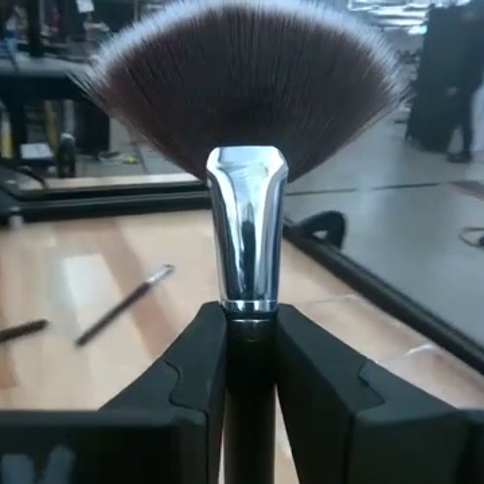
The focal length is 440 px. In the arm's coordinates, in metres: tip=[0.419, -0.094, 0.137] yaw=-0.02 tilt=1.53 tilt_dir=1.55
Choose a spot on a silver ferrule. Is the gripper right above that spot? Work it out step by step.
Silver ferrule: at (246, 168)
Going straight down, the gripper lands at: (249, 318)
Gap right in the image: about -0.007 m
Gap up in the image: about 0.001 m
Image right, in the arm's axes = (cos(yaw), sin(yaw)) = (cos(-0.02), sin(-0.02)) = (1.000, -0.020)
Image up, in the arm's axes = (-sin(yaw), cos(yaw)) = (0.020, 1.000)
Move = gap right * image right + gap up * image up = -0.007 * (1.000, -0.020) + 0.001 * (0.020, 1.000) = (-0.007, 0.001) m
Goal = tip + move = (0.419, -0.094) + (-0.007, 0.001) = (0.412, -0.093) m
Distance to move = sqrt((-0.007)^2 + 0.001^2) = 0.007 m
Lined up (within 0.02 m)? 0.007 < 0.02, so yes
